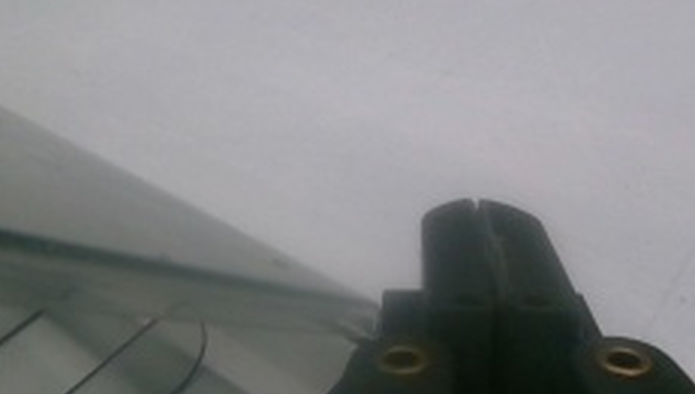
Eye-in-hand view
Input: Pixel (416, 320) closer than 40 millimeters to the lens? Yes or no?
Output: no
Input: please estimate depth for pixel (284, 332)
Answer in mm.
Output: The depth of pixel (284, 332) is 183 millimeters.
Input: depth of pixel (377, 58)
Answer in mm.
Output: Seen from the camera, pixel (377, 58) lies at a depth of 293 millimeters.
